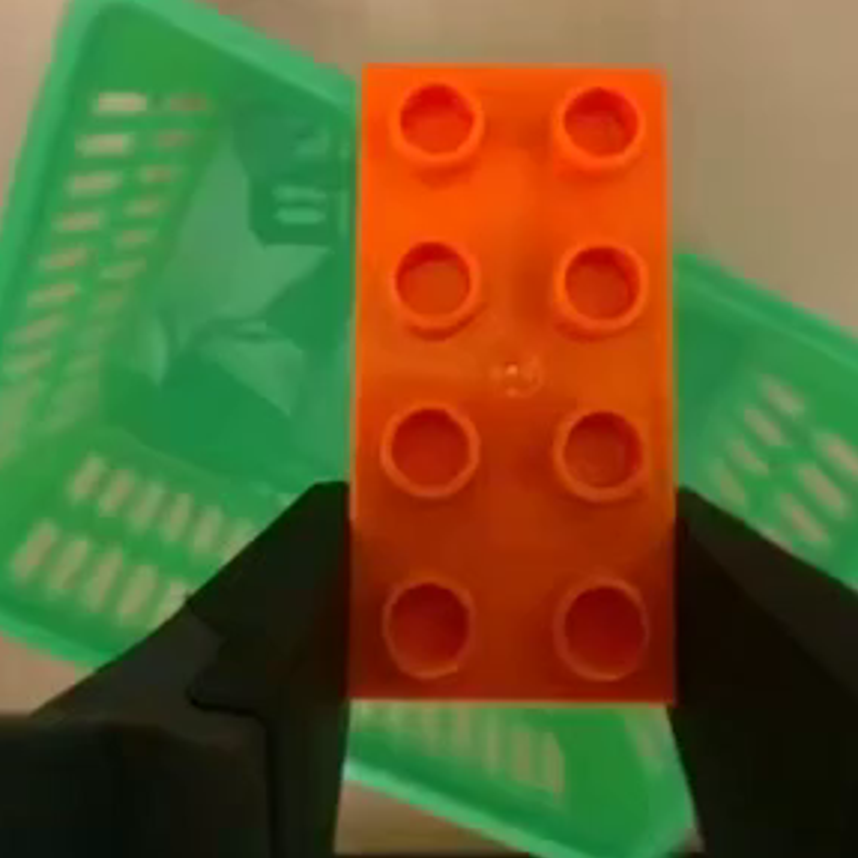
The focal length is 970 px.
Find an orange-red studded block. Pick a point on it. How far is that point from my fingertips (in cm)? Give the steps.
Where the fingertips would meet: at (508, 540), depth ≈ 11.0 cm
Orange-red studded block: at (512, 449), depth ≈ 9.5 cm
Ahead = object depth - fingertip depth = 9.5 - 11.0 = -1.5 cm
Right of the fingertips ≈ -0.1 cm
Down from the fingertips ≈ -1.1 cm
Distance = √(ahead² + right² + down²) = √((-1.5)² + (-0.1)² + (-1.1)²) = 1.9 cm
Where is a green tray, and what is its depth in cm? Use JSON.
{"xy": [142, 423], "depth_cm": 22.1}
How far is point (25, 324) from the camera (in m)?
0.179
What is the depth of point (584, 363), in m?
0.096
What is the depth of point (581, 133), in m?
0.101
